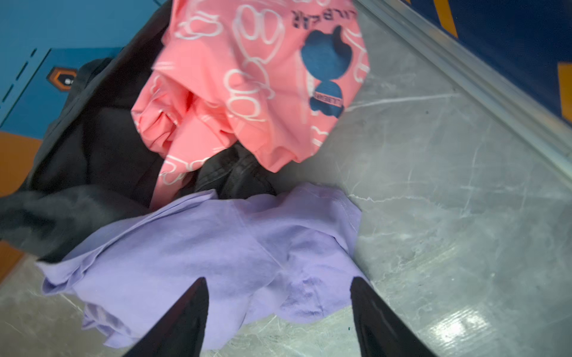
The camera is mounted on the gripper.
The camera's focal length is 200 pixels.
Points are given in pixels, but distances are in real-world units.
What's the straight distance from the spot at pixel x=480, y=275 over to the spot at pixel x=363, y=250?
about 107 millimetres
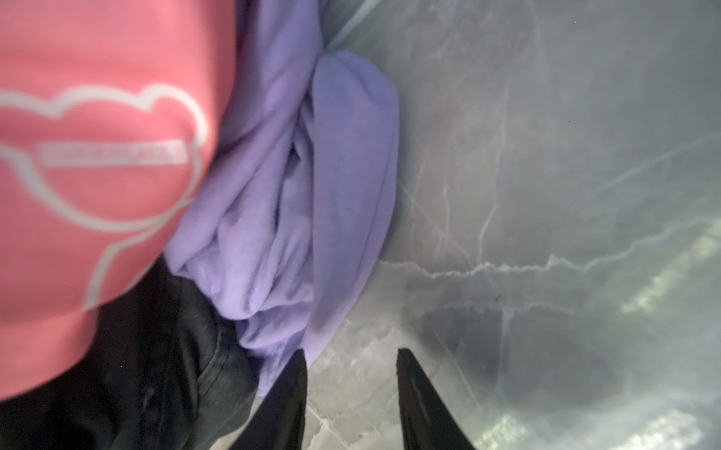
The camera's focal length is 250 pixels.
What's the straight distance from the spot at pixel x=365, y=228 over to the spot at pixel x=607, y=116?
about 75 millimetres
